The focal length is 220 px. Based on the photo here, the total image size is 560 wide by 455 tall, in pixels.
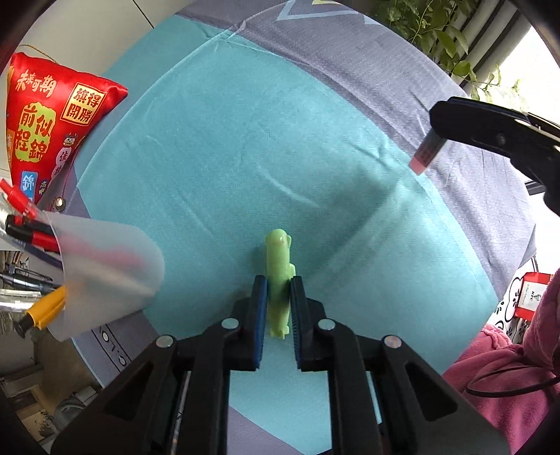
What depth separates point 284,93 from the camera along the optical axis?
152 mm

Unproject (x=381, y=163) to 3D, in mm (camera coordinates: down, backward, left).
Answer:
(-48, -140, -74)

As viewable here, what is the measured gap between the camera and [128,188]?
15.9 centimetres

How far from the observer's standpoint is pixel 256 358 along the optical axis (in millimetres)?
64

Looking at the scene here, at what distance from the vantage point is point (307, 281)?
0.459 ft

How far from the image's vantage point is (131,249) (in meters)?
0.13

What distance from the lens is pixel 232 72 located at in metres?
0.16

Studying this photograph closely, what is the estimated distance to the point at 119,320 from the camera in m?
0.15

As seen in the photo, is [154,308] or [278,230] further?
[154,308]

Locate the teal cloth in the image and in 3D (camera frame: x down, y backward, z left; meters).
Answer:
(228, 157), at (-0.053, -0.152, 0.040)

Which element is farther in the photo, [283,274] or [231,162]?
[231,162]

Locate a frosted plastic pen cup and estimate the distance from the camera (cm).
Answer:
[104,273], 9.1 cm

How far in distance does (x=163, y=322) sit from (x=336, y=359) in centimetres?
15.2

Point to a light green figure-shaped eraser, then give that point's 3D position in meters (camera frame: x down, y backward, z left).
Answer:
(278, 266), at (0.021, -0.117, 0.002)

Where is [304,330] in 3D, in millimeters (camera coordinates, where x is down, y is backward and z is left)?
(38, -73, -9)

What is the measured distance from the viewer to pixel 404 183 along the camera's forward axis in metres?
0.14

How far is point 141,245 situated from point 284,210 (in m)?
0.11

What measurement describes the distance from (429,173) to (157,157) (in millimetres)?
227

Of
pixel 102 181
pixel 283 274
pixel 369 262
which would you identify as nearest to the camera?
pixel 283 274

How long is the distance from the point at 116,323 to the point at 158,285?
82mm
